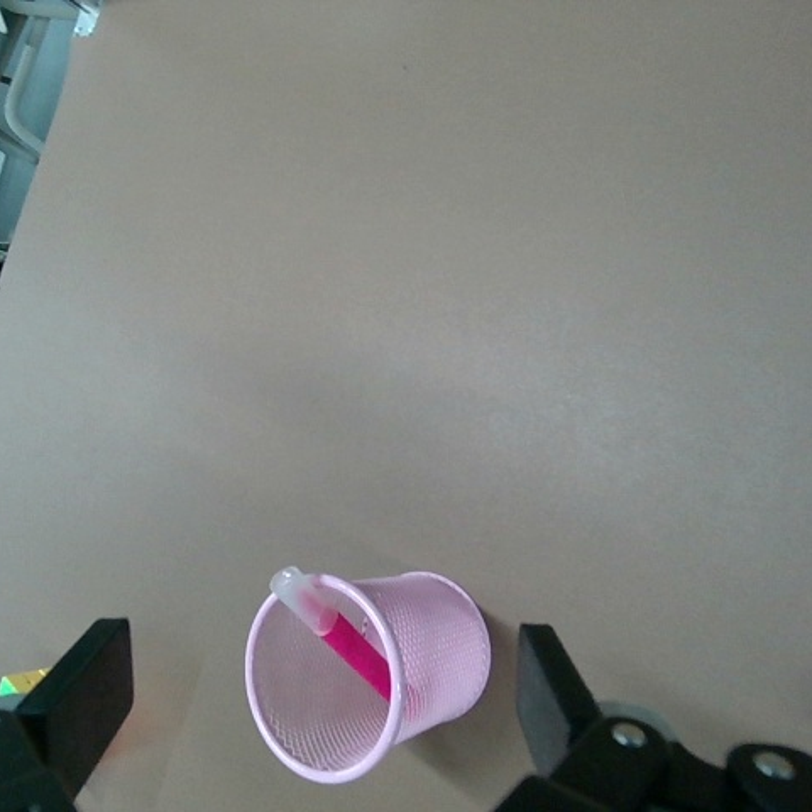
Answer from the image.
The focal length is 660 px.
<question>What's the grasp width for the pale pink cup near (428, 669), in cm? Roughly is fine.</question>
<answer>8 centimeters</answer>
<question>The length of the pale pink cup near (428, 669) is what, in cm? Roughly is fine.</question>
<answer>13 centimeters, roughly.</answer>
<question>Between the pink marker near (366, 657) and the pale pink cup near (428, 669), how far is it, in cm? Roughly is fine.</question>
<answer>~4 centimeters</answer>
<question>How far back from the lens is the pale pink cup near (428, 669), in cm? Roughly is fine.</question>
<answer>It's roughly 31 centimeters from the lens.</answer>
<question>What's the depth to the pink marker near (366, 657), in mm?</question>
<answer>Its depth is about 337 millimeters.</answer>
